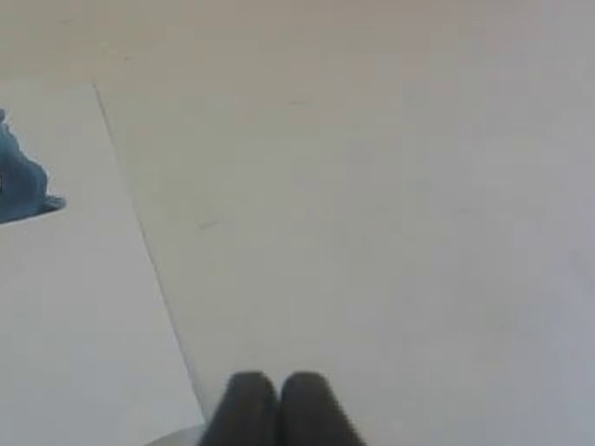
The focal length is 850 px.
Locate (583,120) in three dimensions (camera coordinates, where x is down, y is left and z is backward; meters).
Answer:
(-0.056, -0.157, -0.478)

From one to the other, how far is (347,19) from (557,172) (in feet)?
0.706

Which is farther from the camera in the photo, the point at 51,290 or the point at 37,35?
the point at 37,35

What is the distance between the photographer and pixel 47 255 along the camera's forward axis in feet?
1.247

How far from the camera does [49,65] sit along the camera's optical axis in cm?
53.5

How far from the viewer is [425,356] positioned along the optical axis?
1.089ft

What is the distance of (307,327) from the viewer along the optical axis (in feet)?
1.130

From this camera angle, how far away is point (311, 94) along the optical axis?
503 mm

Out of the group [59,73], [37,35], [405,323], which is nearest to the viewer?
[405,323]

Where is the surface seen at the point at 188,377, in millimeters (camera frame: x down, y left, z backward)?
(58, 41, -321)

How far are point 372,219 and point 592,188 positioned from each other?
112 mm

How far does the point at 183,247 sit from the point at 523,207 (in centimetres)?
16.2

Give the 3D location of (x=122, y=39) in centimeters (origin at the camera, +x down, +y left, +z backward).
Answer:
(-12.3, 11.7, -56.6)

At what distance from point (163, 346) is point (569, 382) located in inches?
6.05

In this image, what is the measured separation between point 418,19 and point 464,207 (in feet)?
0.728

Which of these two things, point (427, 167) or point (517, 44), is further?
point (517, 44)

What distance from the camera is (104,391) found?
1.035 ft

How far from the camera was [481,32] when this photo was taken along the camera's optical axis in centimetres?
57.2

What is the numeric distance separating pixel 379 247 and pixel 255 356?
87 millimetres

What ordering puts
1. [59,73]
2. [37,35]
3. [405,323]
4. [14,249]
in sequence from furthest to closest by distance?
1. [37,35]
2. [59,73]
3. [14,249]
4. [405,323]

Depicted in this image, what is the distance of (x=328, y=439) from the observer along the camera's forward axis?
9.6 centimetres

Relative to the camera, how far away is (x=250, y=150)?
454mm

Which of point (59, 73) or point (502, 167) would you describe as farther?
point (59, 73)
